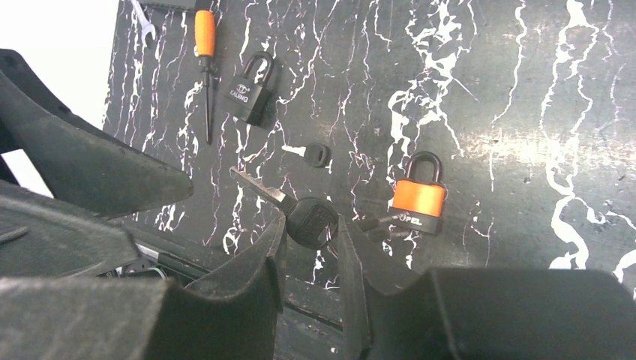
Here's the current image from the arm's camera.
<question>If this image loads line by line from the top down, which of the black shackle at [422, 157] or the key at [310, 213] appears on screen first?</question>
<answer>the black shackle</answer>
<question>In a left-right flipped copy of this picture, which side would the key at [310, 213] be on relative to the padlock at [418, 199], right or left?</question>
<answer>right</answer>
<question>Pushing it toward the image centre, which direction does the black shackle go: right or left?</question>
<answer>left</answer>
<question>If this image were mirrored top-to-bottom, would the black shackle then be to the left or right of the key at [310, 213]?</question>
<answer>right</answer>
